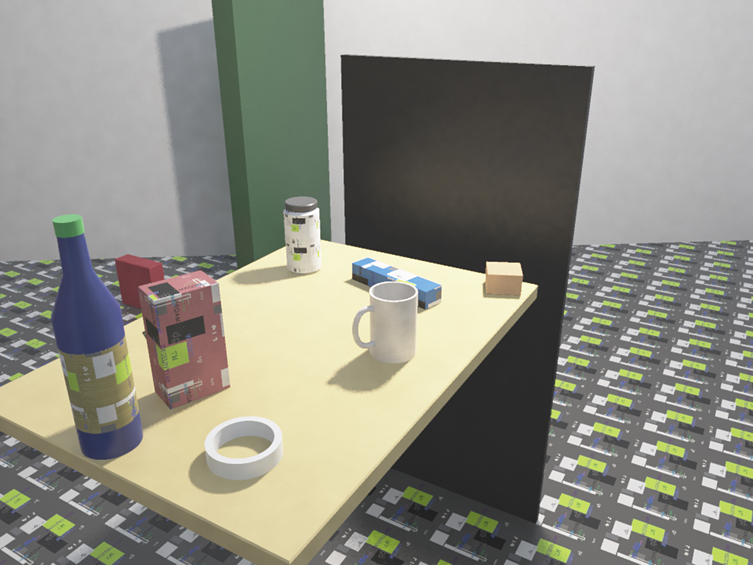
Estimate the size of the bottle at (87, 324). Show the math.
Physical span ≈ 30.6 cm
Edge pixels: (67, 215), (112, 458)
Span in the image = √((112 − 67)² + (458 − 215)²) = 247 px
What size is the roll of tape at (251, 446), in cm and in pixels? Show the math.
Physical span ≈ 9.1 cm
Edge pixels: (205, 453), (281, 442)
Span in the image = √((281 − 205)² + (453 − 442)²) = 77 px
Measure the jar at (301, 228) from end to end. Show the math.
Physical span ≈ 15.8 cm
Edge pixels: (300, 197), (304, 274)
Span in the image = √((304 − 300)² + (274 − 197)²) = 77 px
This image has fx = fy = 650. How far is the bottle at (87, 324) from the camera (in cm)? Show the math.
Distance = focal length × physical span ÷ span in the image = 650 × 30.6 ÷ 247 = 80.5 cm
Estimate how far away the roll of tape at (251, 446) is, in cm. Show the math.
Distance = focal length × physical span ÷ span in the image = 650 × 9.1 ÷ 77 = 76.8 cm
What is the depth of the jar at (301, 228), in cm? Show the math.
Distance = focal length × physical span ÷ span in the image = 650 × 15.8 ÷ 77 = 133.4 cm
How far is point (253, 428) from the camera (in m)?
0.846
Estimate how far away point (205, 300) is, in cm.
88.4
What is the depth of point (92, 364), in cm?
75.5
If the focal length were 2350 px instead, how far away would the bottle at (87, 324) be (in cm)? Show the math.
Distance = focal length × physical span ÷ span in the image = 2350 × 30.6 ÷ 247 = 291.1 cm
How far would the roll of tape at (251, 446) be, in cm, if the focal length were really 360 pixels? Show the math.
Distance = focal length × physical span ÷ span in the image = 360 × 9.1 ÷ 77 = 42.5 cm
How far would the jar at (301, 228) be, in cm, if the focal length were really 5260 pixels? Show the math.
Distance = focal length × physical span ÷ span in the image = 5260 × 15.8 ÷ 77 = 1079.3 cm
